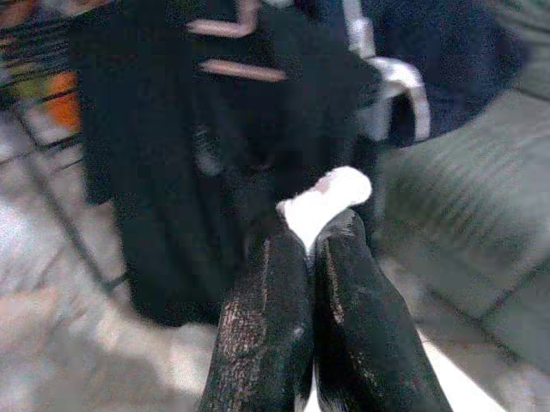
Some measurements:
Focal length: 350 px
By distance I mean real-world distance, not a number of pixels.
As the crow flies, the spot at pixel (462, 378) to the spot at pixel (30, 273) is 108.9 cm.
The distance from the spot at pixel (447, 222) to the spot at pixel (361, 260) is 65.1 cm.
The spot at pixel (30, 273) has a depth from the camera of 89.6 cm.
